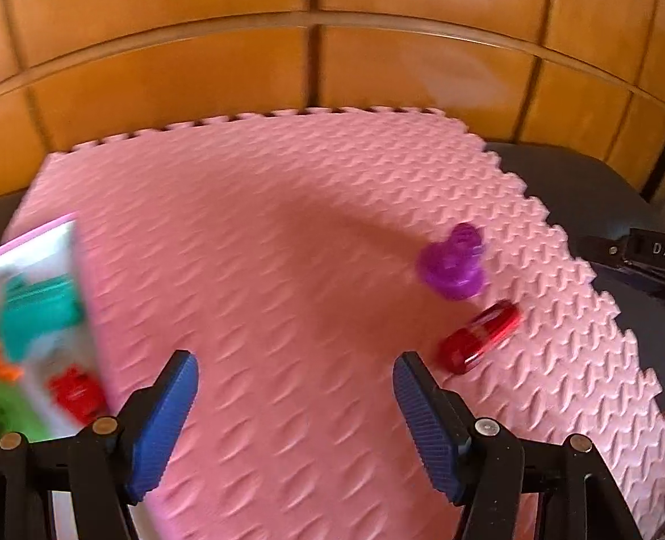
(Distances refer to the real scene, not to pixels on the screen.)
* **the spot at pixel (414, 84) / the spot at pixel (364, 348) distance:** 394 mm
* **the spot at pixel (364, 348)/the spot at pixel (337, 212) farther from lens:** the spot at pixel (337, 212)
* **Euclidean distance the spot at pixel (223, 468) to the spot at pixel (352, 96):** 447 mm
